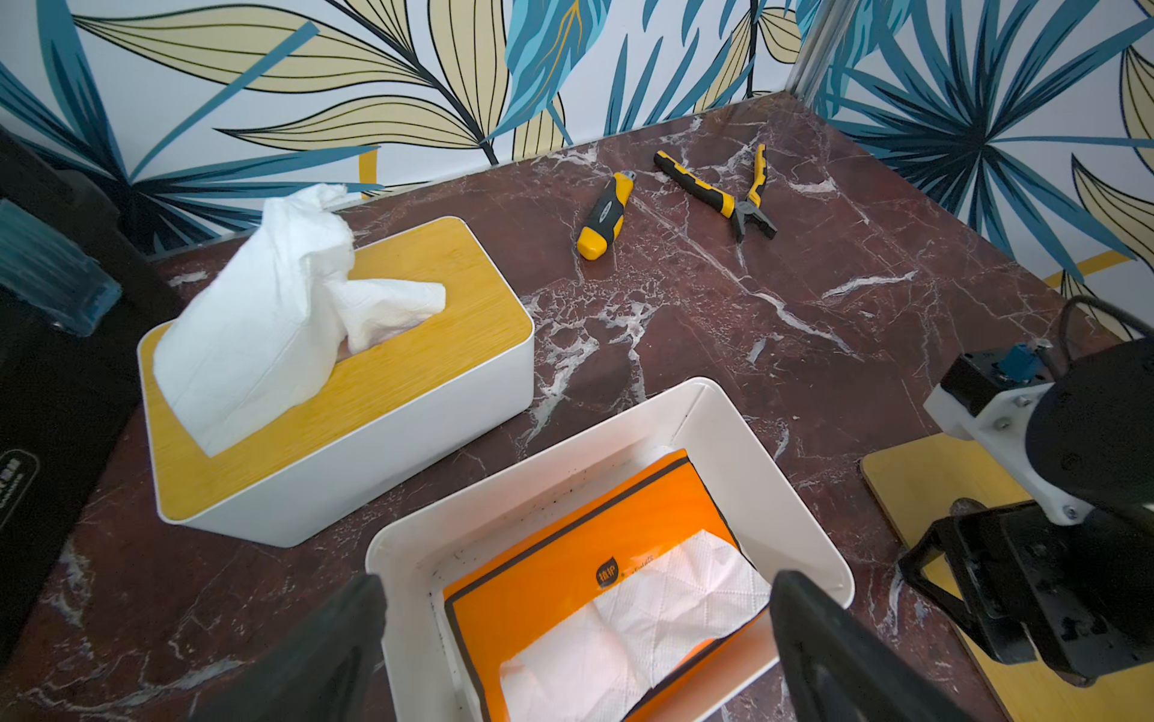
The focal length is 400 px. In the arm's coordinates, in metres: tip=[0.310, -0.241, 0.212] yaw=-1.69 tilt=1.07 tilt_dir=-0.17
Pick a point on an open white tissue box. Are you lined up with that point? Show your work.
Open white tissue box: at (737, 450)
Going straight down, the gripper lands at: (554, 622)
Error right in the picture ≈ 0.111 m
Error up in the picture ≈ 0.087 m
Picture right, in the arm's axes = (cos(yaw), sin(yaw)) = (cos(-1.69), sin(-1.69)) = (-0.119, -0.993)
Picture up, in the arm's axes = (-sin(yaw), cos(yaw)) = (0.993, -0.119)
Move = error right × picture right + error up × picture up = 0.111 × (-0.119, -0.993) + 0.087 × (0.993, -0.119) = (0.073, -0.121) m
New position = tip + move = (0.310, -0.241) + (0.073, -0.121) = (0.383, -0.362) m
Length of the move = √(0.073² + (-0.121)²) = 0.141 m
Lined up (within 0.02 m)? 0.141 ≥ 0.02, so no
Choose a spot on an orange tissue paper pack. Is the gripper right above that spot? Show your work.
Orange tissue paper pack: at (562, 549)
Going straight down, the gripper lands at: (554, 622)
Error right in the picture ≈ 0.003 m
Error up in the picture ≈ 0.031 m
Picture right, in the arm's axes = (cos(yaw), sin(yaw)) = (cos(-1.69), sin(-1.69)) = (-0.119, -0.993)
Picture up, in the arm's axes = (-sin(yaw), cos(yaw)) = (0.993, -0.119)
Move = error right × picture right + error up × picture up = 0.003 × (-0.119, -0.993) + 0.031 × (0.993, -0.119) = (0.030, -0.007) m
New position = tip + move = (0.310, -0.241) + (0.030, -0.007) = (0.340, -0.248) m
Length of the move = √(0.030² + (-0.007)²) = 0.031 m
Lined up (within 0.02 m)? 0.031 ≥ 0.02, so no
